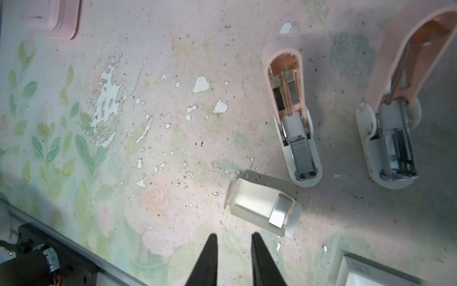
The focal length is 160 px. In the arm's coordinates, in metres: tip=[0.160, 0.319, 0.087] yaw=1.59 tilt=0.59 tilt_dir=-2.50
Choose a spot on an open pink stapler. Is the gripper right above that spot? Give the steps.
Open pink stapler: pixel (296, 129)
Spot straight below the gripper: (257, 202)
Gap right in the picture ≈ 0.037 m
Gap up in the picture ≈ 0.066 m
Picture right, in the arm's axes = (cos(yaw), sin(yaw)) = (cos(1.59), sin(1.59)) = (-0.019, 1.000)
Picture up, in the arm's axes = (-sin(yaw), cos(yaw)) = (-1.000, -0.019)
Move = gap right × picture right + gap up × picture up = 0.037 × (-0.019, 1.000) + 0.066 × (-1.000, -0.019) = (-0.067, 0.036) m
Goal = tip + move = (0.160, 0.319) + (-0.067, 0.036) = (0.093, 0.355) m
Distance to move = √((-0.067)² + 0.036²) = 0.076 m
Lined up (within 0.02 m)? 0.076 ≥ 0.02, so no
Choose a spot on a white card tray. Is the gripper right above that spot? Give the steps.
White card tray: pixel (247, 198)
Spot straight below the gripper: (257, 202)
Gap right in the picture ≈ -0.011 m
Gap up in the picture ≈ 0.003 m
Picture right, in the arm's axes = (cos(yaw), sin(yaw)) = (cos(1.59), sin(1.59)) = (-0.019, 1.000)
Picture up, in the arm's axes = (-sin(yaw), cos(yaw)) = (-1.000, -0.019)
Move = gap right × picture right + gap up × picture up = -0.011 × (-0.019, 1.000) + 0.003 × (-1.000, -0.019) = (-0.003, -0.011) m
Goal = tip + move = (0.160, 0.319) + (-0.003, -0.011) = (0.157, 0.308) m
Distance to move = √((-0.003)² + (-0.011)²) = 0.011 m
Lined up (within 0.02 m)? 0.011 < 0.02, so yes
